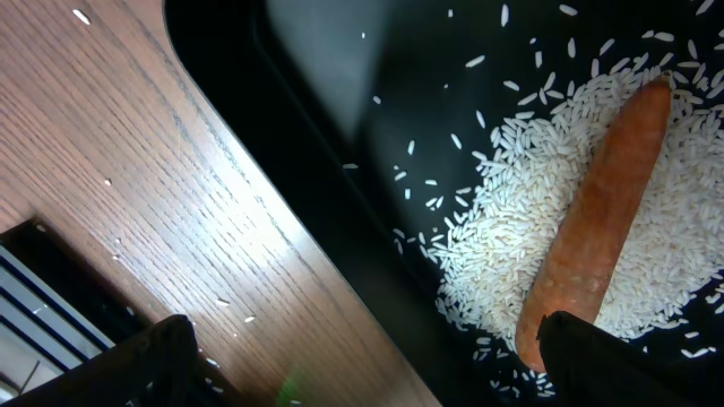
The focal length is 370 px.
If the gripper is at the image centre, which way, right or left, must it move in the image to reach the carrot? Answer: right
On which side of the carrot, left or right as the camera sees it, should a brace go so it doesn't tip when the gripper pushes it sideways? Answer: right
